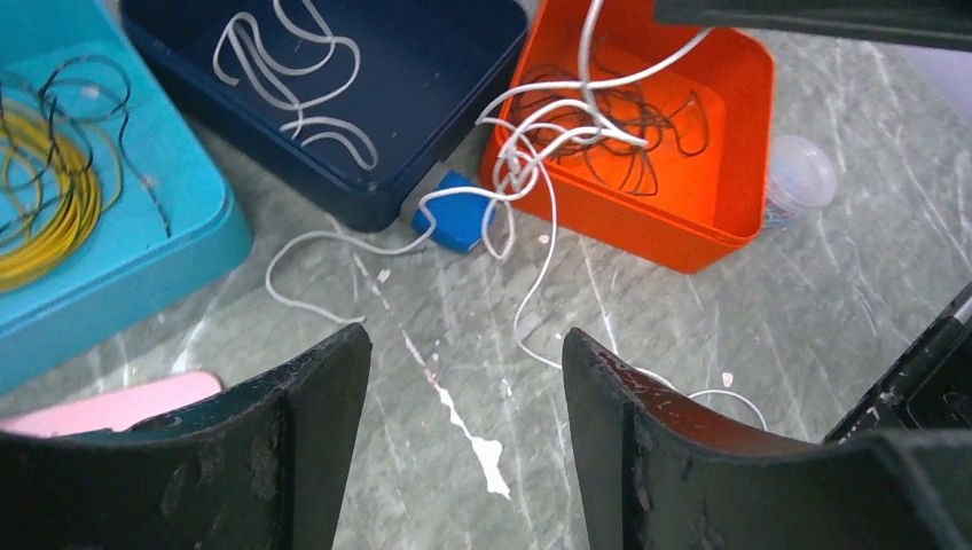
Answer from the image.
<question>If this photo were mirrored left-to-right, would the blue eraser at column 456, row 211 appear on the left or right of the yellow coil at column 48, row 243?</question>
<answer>left</answer>
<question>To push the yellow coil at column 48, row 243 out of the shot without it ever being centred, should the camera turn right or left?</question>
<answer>right</answer>
